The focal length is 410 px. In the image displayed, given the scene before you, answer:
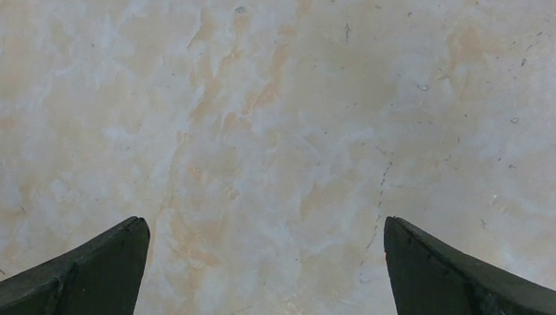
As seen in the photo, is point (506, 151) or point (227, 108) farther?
point (227, 108)

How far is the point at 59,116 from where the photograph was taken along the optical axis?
30.1cm

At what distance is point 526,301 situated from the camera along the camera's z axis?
75 millimetres

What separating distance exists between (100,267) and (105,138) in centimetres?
20.2

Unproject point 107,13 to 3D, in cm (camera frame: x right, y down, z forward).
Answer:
(-12.1, -10.2, 29.0)

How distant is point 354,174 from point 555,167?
9.5cm

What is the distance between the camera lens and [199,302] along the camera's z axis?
0.258m

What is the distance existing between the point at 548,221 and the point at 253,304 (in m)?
0.163

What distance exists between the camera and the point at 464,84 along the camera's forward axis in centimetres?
21.4

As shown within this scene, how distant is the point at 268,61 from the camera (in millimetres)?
249

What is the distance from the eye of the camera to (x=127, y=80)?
28.2cm

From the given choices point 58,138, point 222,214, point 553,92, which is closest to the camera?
point 553,92

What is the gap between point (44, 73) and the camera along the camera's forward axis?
1.010 feet

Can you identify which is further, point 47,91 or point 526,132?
point 47,91

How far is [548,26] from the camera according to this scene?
0.202m

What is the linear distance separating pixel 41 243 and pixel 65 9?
0.177m

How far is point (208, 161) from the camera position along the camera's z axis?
10.20 inches

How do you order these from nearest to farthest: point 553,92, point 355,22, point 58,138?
point 553,92 < point 355,22 < point 58,138

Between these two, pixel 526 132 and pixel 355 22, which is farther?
pixel 355 22

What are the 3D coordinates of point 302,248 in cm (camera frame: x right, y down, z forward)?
(1.4, 5.3, 23.7)

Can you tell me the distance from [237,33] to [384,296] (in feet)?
0.578

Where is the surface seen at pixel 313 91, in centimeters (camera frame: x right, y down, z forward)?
(2.0, -3.7, 23.9)

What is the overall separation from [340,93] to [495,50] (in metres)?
0.079
